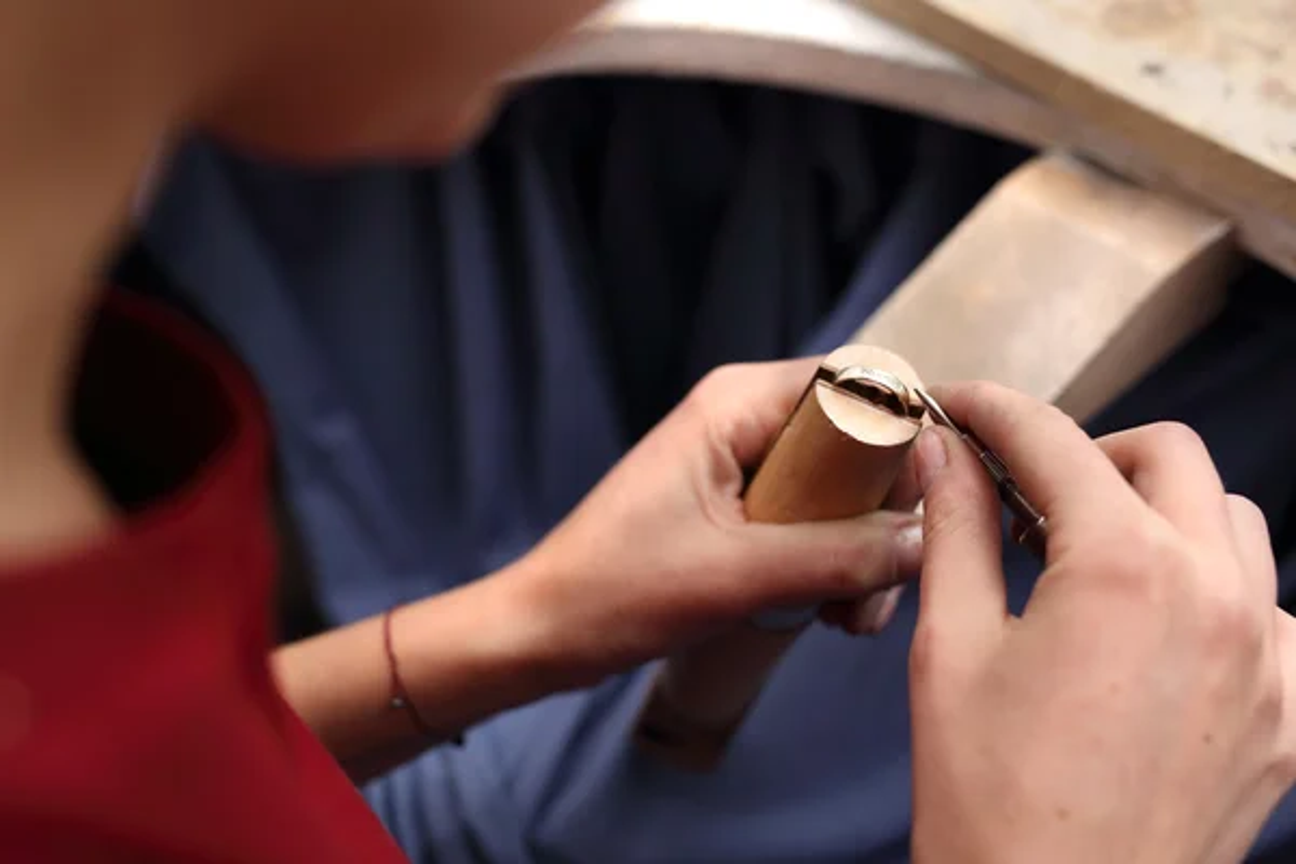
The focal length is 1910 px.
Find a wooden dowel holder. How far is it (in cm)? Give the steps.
Location: (789, 489)
Opposite edges: (668, 761), (888, 355)
Span in the image = sqrt((888 - 668)^2 + (761 - 355)^2) = 462 px
Actual span ≈ 13.0 cm
Depth = focal length * actual span / span in the image = 1910 * 13.0 / 462 = 53.7 cm
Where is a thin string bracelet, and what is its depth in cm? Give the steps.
Location: (402, 692)
Opposite edges: (383, 614), (433, 739)
Span in the image = sqrt((433 - 383)^2 + (739 - 614)^2) = 135 px
Actual span ≈ 4.4 cm
Depth = focal length * actual span / span in the image = 1910 * 4.4 / 135 = 62.3 cm
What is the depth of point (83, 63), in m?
0.380
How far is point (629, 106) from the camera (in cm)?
71.9
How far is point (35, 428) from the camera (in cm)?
43.3
